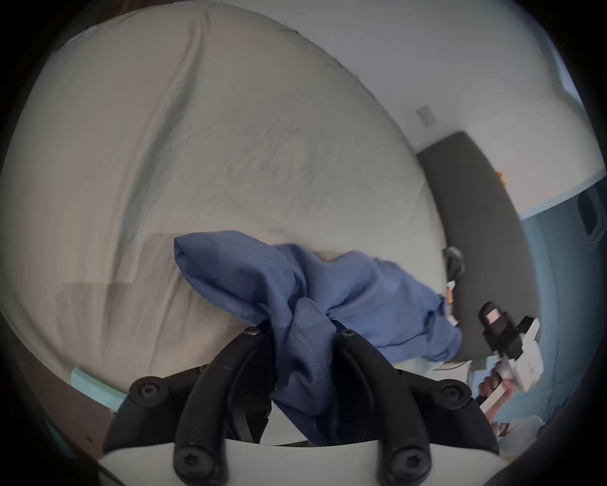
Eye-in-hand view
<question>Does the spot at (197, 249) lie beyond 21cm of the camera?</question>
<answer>no</answer>
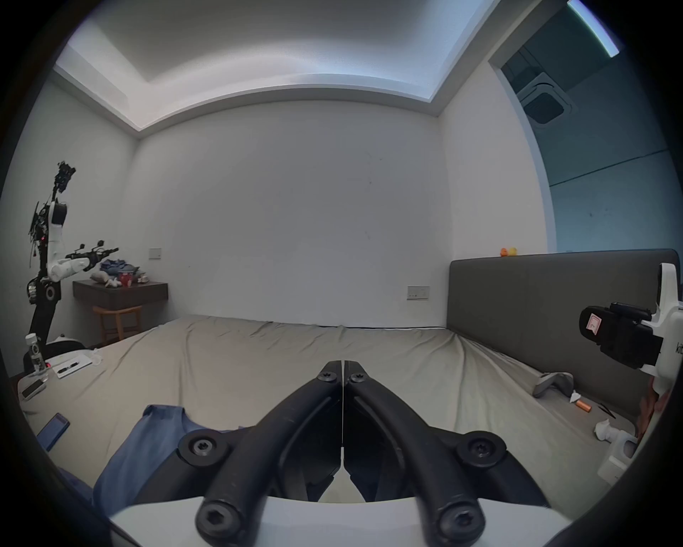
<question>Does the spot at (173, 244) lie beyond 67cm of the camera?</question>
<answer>yes</answer>
